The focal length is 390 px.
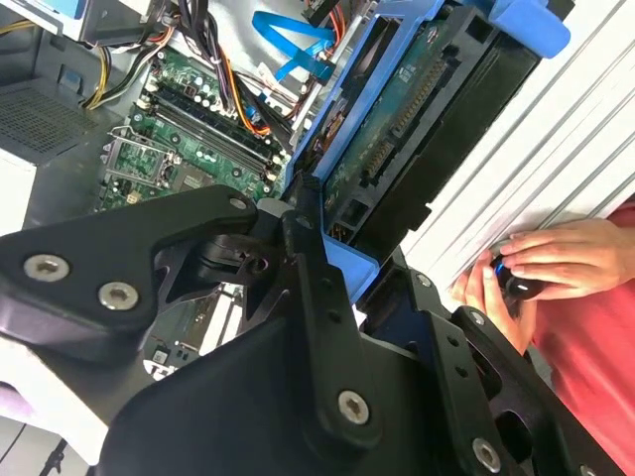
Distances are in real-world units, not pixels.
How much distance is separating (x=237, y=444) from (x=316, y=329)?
25mm

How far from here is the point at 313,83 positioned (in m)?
0.335

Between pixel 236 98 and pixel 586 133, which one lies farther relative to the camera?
pixel 586 133

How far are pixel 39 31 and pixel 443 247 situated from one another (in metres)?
0.506

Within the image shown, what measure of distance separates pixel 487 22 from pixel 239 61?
355 mm

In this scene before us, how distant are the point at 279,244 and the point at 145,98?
0.358 metres

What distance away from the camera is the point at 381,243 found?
0.132 m

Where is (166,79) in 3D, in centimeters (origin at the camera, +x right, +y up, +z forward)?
(-15.4, 16.0, 40.1)

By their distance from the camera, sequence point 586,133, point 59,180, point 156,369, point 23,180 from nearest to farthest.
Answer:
1. point 23,180
2. point 59,180
3. point 156,369
4. point 586,133

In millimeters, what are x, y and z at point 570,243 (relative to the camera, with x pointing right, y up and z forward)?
(287, -9, 440)

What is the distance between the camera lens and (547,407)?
9.4cm

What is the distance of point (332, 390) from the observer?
6.7 centimetres

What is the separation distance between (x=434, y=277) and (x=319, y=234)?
44.9 centimetres

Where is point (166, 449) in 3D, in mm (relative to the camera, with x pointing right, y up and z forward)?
(-21, -30, 55)

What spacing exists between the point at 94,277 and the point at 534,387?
0.105 m

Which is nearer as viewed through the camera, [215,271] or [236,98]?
[215,271]

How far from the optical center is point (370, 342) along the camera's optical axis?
0.303 ft

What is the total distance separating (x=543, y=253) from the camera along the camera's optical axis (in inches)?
17.51

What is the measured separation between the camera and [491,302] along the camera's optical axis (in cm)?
48.0

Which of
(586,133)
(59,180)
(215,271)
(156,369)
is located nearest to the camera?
(215,271)

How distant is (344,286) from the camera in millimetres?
95

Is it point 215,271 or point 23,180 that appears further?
point 23,180

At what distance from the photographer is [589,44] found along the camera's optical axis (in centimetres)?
38.5
